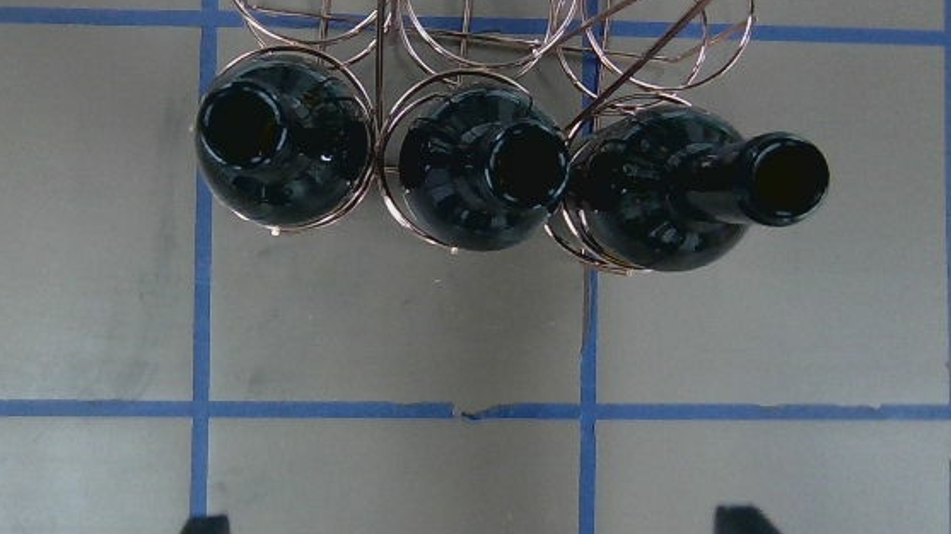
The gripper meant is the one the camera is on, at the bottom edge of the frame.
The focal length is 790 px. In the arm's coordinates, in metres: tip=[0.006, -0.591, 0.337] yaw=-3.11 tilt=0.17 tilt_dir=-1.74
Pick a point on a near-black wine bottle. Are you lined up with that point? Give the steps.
Near-black wine bottle: pixel (285, 147)
Where the gripper would land: (412, 370)
Error right in the image ≈ -0.044 m
Error up in the image ≈ 0.091 m
Image right, in the arm's axes = (cos(yaw), sin(yaw)) = (cos(-3.11), sin(-3.11)) = (-1.000, -0.032)
Image up, in the arm's axes = (-sin(yaw), cos(yaw)) = (0.032, -1.000)
Move = error right × image right + error up × image up = -0.044 × (-1.000, -0.032) + 0.091 × (0.032, -1.000) = (0.047, -0.090) m
New position = tip + move = (0.006, -0.591) + (0.047, -0.090) = (0.053, -0.681) m
Distance to move = √(0.047² + (-0.090)²) = 0.102 m
Lined up (within 0.02 m)? 0.102 ≥ 0.02, so no
